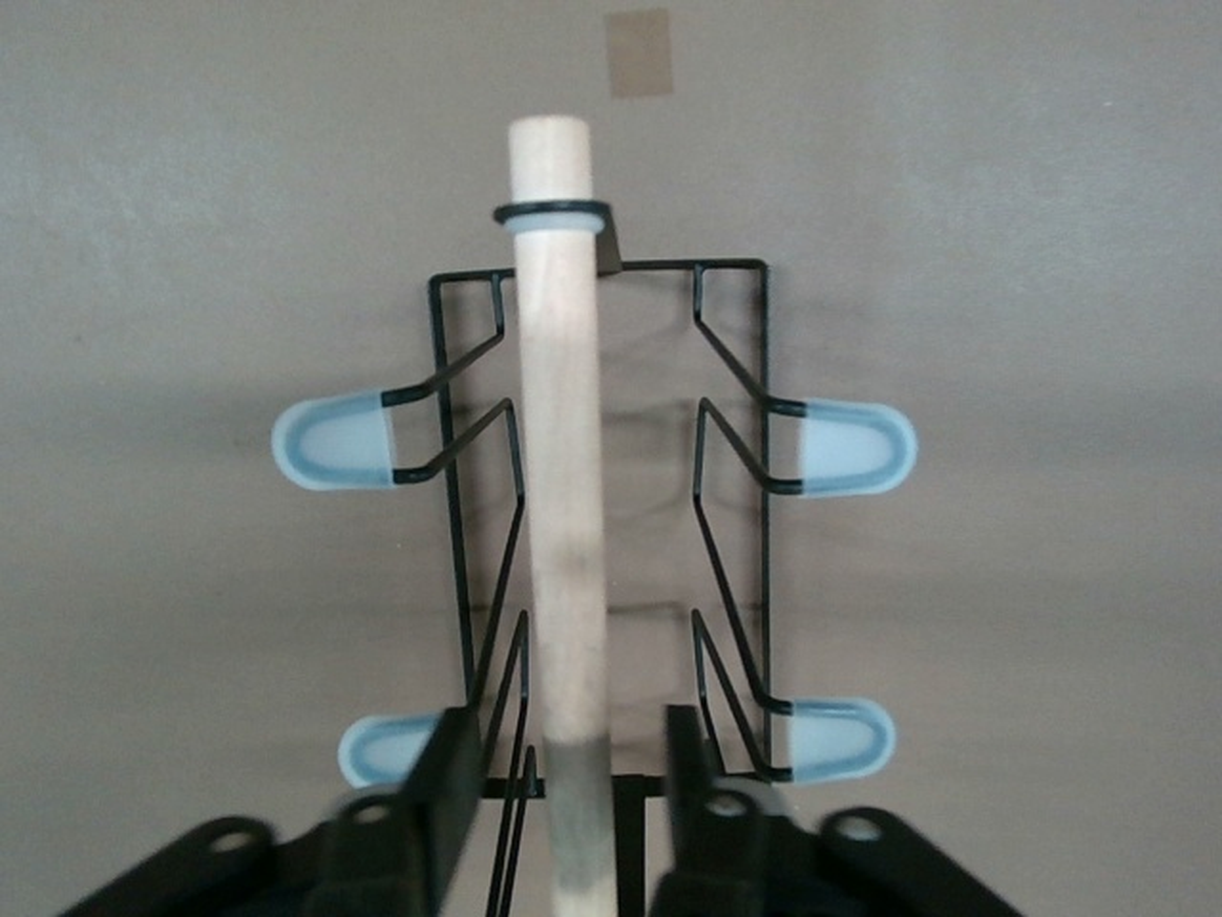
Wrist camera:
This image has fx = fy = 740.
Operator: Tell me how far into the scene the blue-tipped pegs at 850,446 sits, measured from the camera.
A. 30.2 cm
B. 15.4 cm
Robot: B. 15.4 cm
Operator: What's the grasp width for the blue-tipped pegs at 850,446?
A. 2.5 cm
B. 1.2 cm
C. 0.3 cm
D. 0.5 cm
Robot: A. 2.5 cm
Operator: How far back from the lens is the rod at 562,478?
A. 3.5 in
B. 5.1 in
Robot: B. 5.1 in
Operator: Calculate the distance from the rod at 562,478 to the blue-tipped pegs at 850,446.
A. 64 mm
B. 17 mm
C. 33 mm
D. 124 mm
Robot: A. 64 mm
